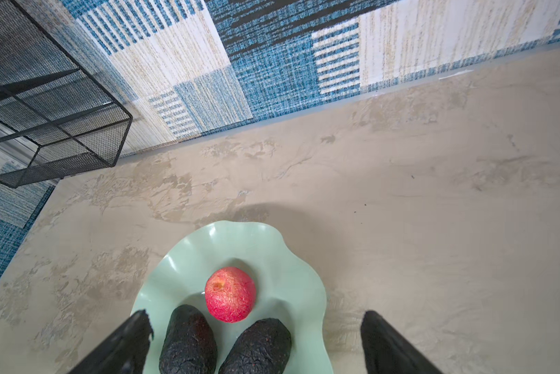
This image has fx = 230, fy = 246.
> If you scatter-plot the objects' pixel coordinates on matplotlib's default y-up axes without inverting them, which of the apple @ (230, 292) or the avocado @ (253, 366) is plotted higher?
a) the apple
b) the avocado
b) the avocado
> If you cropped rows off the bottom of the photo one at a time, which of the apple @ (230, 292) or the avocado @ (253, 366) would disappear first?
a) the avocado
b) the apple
a) the avocado
